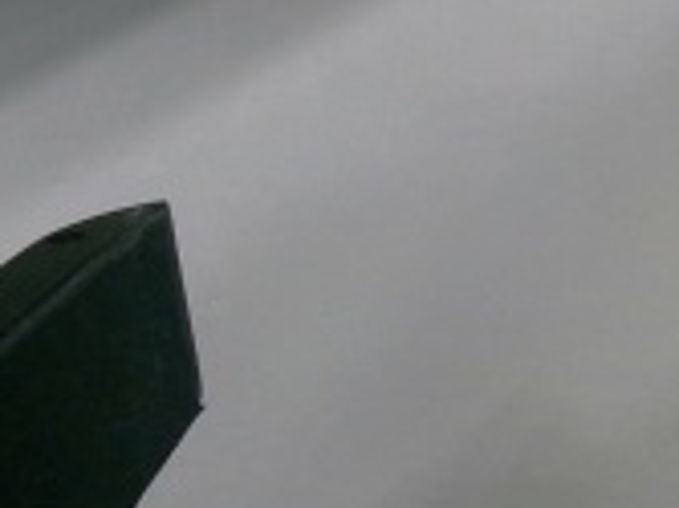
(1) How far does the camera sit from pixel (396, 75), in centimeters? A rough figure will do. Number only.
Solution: 19
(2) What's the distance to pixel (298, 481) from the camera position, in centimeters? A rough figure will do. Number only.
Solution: 14
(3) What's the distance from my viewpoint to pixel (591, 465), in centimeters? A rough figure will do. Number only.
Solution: 13
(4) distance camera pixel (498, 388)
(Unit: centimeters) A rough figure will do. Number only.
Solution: 15
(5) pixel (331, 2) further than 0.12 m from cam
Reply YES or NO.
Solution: YES
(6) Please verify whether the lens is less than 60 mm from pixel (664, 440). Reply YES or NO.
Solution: NO
